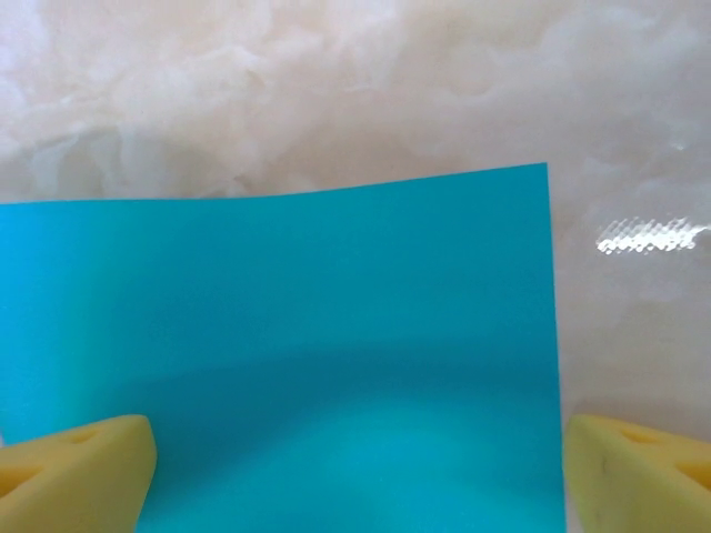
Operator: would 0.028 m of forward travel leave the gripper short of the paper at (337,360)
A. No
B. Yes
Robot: A. No
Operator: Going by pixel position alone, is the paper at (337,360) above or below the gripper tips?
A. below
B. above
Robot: B. above
